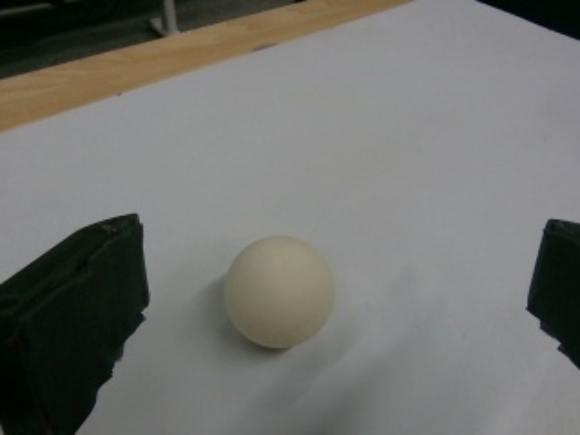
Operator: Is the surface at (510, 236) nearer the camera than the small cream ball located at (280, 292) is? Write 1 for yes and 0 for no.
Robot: 0
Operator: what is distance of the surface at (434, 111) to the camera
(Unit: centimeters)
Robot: approximately 27.3 centimeters
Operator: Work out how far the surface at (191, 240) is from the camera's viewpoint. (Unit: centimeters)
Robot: approximately 18.1 centimeters
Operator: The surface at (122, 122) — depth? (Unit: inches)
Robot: approximately 9.3 inches
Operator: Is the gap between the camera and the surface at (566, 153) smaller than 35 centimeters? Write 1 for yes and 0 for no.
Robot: 1
